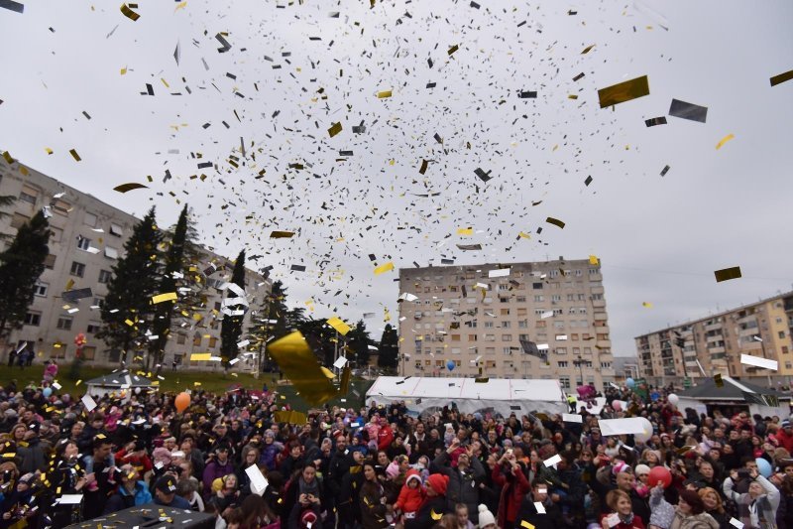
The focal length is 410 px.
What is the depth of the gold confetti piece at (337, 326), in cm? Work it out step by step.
Endpoints: (330, 317), (348, 332)
True size ~ 31.9 cm
Size in pixels = sqrt((348 - 330)**2 + (332 - 317)**2) = 23 px
Distance = focal length * true size / size in pixels = 410 * 31.9 / 23 = 568.7 cm
